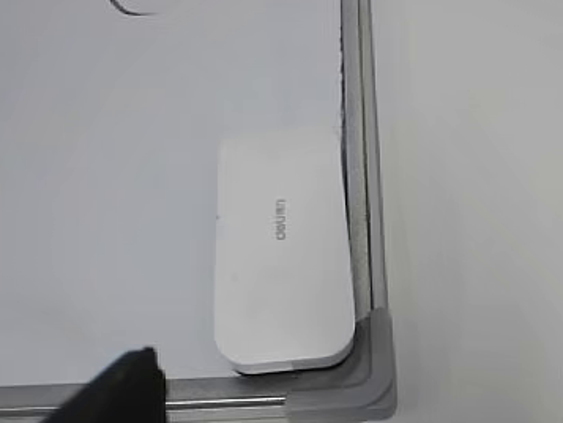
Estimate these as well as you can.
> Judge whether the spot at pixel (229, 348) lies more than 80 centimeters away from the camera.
No
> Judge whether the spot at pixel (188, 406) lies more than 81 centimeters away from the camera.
No
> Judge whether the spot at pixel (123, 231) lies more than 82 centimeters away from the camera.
No
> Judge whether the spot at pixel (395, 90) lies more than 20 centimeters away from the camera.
Yes
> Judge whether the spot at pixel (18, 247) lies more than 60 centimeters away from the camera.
No
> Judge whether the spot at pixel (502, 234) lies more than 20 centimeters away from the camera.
Yes
